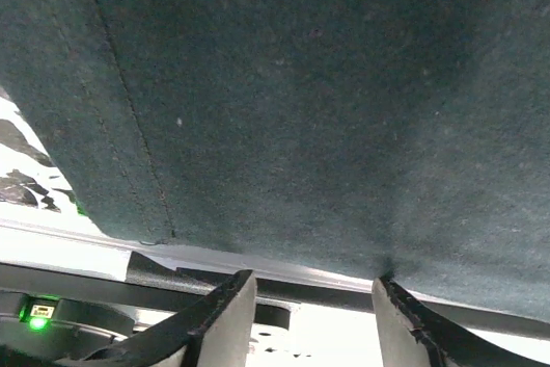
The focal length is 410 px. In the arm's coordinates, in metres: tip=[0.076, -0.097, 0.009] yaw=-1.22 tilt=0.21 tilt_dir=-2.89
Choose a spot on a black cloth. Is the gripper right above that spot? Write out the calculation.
Black cloth: pixel (440, 133)
Spot straight below the gripper: (314, 282)
Offset right in the picture ≈ 0.025 m
Offset up in the picture ≈ 0.082 m
Picture right, in the arm's axes = (cos(yaw), sin(yaw)) = (cos(-1.22), sin(-1.22)) = (0.344, -0.939)
Picture up, in the arm's axes = (-sin(yaw), cos(yaw)) = (0.939, 0.344)
Move = offset right × picture right + offset up × picture up = 0.025 × (0.344, -0.939) + 0.082 × (0.939, 0.344) = (0.086, 0.005) m
New position = tip + move = (0.076, -0.097) + (0.086, 0.005) = (0.162, -0.092) m
Length of the move = √(0.086² + 0.005²) = 0.086 m
Lined up (within 0.02 m)? 0.086 ≥ 0.02, so no
